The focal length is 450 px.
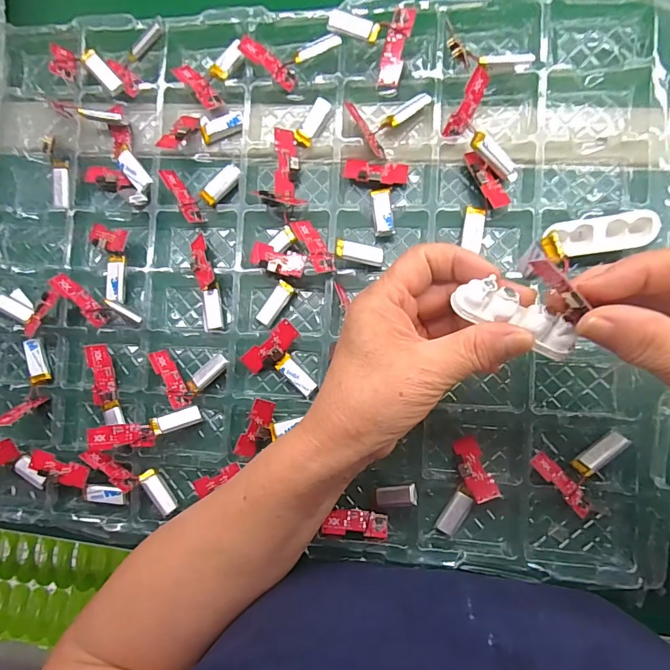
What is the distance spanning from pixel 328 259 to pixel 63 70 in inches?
9.48

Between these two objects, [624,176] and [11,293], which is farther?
[11,293]

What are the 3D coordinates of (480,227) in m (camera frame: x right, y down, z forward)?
(0.096, -0.068, 0.312)

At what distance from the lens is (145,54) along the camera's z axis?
0.35 meters

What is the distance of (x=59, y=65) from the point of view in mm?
351

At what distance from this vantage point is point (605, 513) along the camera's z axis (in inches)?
10.75

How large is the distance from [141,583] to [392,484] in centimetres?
16.4

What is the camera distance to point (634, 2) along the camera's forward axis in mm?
317

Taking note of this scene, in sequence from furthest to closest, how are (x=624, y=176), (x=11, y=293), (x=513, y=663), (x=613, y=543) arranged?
(x=11, y=293), (x=624, y=176), (x=613, y=543), (x=513, y=663)

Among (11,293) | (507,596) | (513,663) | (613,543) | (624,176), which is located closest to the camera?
(513,663)

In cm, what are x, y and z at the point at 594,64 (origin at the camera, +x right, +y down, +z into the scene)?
(16.9, -17.2, 32.3)

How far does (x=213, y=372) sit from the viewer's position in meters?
0.31

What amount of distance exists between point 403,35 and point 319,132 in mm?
80

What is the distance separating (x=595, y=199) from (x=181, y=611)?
0.36 metres

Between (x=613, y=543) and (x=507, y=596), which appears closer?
(x=507, y=596)

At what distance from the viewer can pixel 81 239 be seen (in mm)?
345

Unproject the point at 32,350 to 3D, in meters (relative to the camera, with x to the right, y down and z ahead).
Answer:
(-0.228, 0.014, 0.330)

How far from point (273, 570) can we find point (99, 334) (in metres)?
0.21

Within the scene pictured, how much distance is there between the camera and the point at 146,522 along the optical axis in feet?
0.96

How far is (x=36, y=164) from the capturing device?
1.205ft

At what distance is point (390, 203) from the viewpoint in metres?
0.33

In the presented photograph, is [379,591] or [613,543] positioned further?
[613,543]

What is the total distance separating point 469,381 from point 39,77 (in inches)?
15.73
